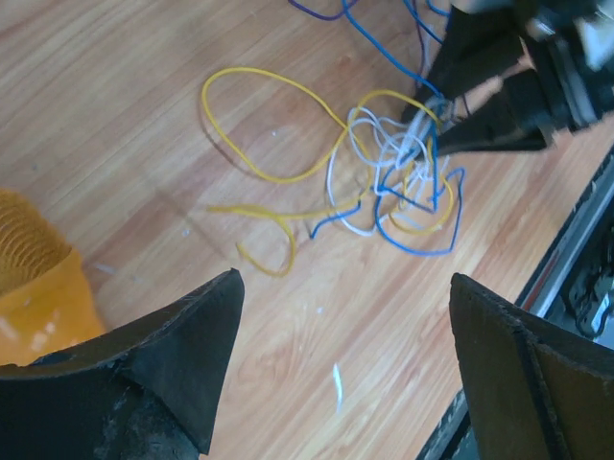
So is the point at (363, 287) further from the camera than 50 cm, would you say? No
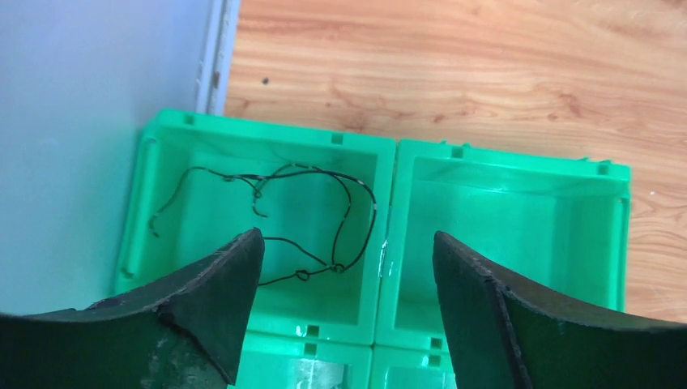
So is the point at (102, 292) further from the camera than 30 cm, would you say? No
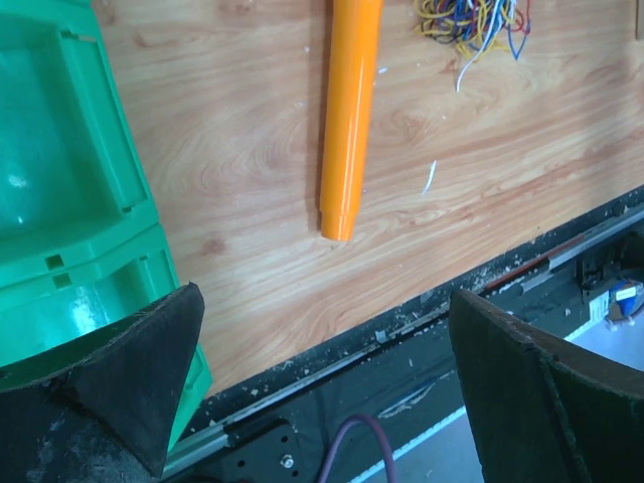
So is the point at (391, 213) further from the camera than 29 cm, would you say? Yes
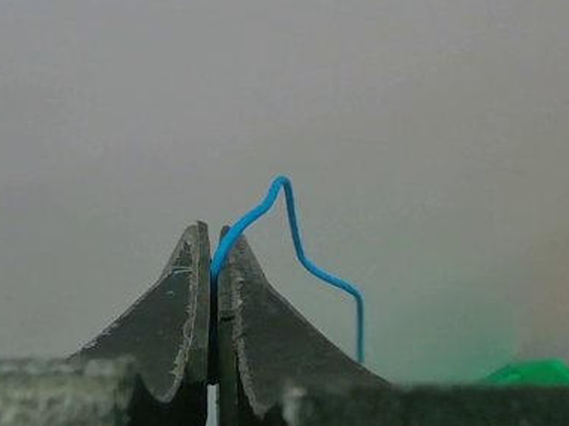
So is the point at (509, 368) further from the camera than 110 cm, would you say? No
